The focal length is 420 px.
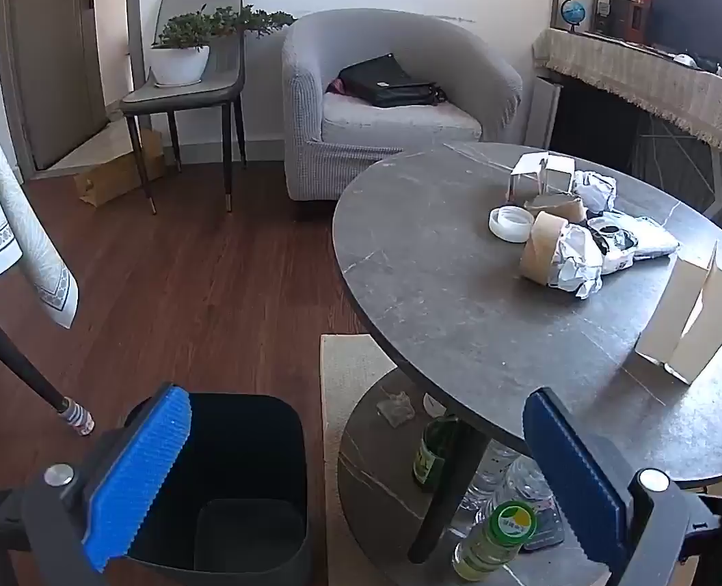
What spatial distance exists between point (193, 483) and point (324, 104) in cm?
111.2

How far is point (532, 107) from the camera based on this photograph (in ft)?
5.203

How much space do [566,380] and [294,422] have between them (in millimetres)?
345

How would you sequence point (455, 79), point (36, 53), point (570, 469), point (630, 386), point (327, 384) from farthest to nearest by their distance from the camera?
1. point (36, 53)
2. point (455, 79)
3. point (327, 384)
4. point (630, 386)
5. point (570, 469)

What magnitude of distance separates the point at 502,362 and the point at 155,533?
0.500 metres

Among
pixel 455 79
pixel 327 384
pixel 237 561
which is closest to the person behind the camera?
pixel 237 561

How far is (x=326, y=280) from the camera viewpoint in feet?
3.648

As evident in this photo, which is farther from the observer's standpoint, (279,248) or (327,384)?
(279,248)

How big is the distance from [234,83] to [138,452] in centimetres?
136.1

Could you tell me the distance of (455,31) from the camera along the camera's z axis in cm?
125.3

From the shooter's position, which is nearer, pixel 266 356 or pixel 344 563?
pixel 344 563

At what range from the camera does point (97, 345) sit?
86.9 centimetres

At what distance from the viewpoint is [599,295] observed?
27.2cm

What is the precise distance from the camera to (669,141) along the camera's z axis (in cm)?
130.1

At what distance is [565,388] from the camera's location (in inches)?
8.14

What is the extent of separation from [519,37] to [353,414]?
5.495ft

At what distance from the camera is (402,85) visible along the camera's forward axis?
4.051 feet

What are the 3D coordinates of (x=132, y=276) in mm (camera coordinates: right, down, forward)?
(-653, -39, 1081)

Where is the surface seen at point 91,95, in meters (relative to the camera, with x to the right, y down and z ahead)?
(-1.723, -1.240, 2.055)

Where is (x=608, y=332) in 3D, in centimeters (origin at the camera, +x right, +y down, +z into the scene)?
(16.3, 2.8, 24.2)

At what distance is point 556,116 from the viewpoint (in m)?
1.435

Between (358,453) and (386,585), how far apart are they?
0.734 feet

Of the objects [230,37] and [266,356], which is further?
[230,37]
